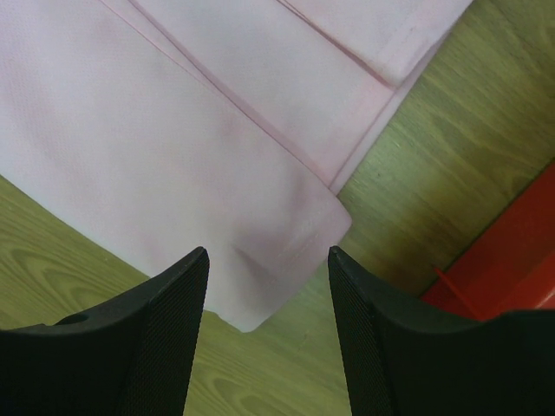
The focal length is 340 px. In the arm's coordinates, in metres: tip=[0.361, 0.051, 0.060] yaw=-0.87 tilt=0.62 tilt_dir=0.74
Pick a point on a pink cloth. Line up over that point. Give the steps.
Pink cloth: pixel (172, 126)
Going straight down, the gripper lands at: (270, 228)
Offset right in the image ≈ -0.049 m
Offset up in the image ≈ 0.055 m
Image right, in the arm's axes = (cos(yaw), sin(yaw)) = (cos(-0.87), sin(-0.87)) = (0.645, -0.764)
Image up, in the arm's axes = (-sin(yaw), cos(yaw)) = (0.764, 0.645)
Move = offset right · image right + offset up · image up = -0.049 · (0.645, -0.764) + 0.055 · (0.764, 0.645) = (0.010, 0.073) m
New position = tip + move = (0.361, 0.051) + (0.010, 0.073) = (0.371, 0.124) m
Length of the move = √(0.010² + 0.073²) = 0.074 m
Already lined up (within 0.02 m)? 0.074 ≥ 0.02, so no
